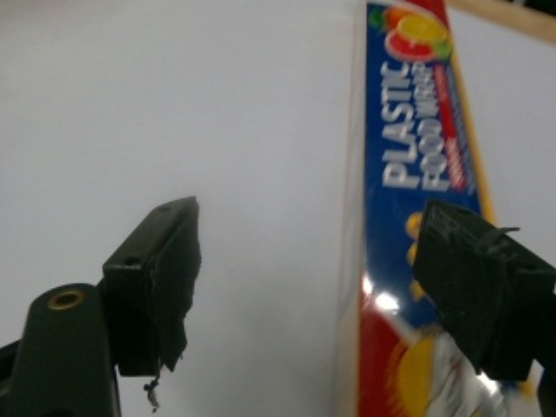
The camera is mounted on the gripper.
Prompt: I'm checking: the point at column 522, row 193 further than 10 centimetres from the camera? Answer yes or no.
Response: yes

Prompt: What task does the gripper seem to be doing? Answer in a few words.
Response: Reaching for the plastic wrap box

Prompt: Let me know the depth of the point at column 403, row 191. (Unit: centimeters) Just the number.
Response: 16.1

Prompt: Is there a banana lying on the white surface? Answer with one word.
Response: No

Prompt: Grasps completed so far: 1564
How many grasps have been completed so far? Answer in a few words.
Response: 1564 grasps

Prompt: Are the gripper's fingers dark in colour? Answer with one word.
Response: Yes

